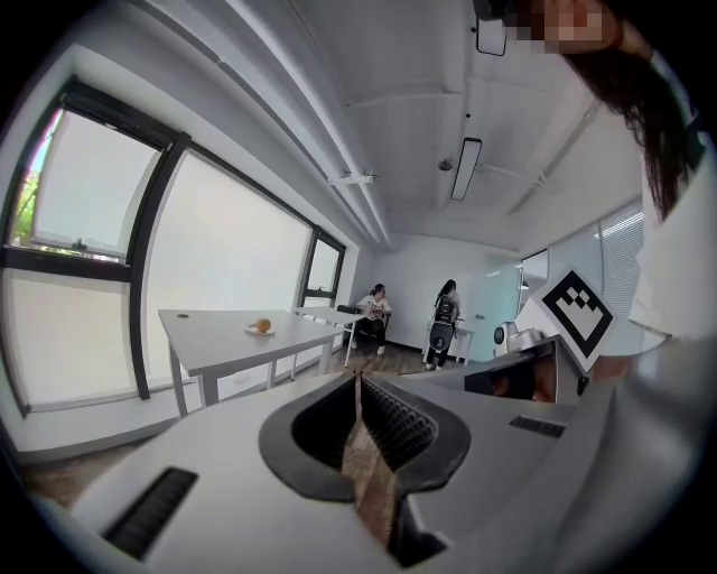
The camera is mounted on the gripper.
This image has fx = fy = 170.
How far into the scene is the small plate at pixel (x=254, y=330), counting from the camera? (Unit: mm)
That's 714 mm.
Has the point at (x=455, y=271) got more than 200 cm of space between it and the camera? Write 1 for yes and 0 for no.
1
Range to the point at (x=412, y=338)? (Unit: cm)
It's 309.4 cm away.
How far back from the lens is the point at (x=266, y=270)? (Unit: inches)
The camera is 53.0 in from the point at (x=266, y=270).
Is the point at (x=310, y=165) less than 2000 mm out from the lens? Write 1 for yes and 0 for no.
1
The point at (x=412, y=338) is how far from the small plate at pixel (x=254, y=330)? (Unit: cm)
Straight line: 292.9 cm.
